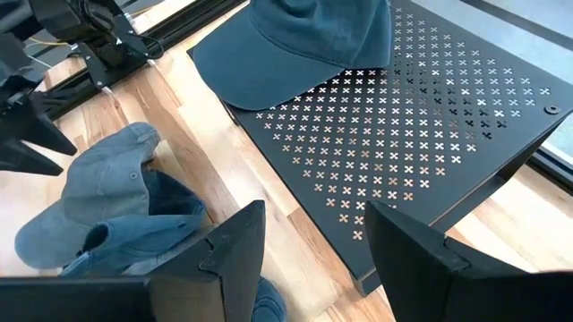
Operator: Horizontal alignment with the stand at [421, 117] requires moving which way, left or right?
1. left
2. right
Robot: 2
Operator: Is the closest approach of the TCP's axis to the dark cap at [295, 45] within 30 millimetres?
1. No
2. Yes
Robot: 1
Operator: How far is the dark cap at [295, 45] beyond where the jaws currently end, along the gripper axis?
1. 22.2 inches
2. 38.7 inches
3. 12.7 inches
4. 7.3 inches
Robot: 4
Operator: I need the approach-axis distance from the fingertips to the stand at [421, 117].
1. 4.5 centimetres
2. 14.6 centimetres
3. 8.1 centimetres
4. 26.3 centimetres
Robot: 2
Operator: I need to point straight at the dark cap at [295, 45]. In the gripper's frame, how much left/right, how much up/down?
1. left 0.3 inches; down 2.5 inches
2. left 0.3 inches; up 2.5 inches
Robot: 2
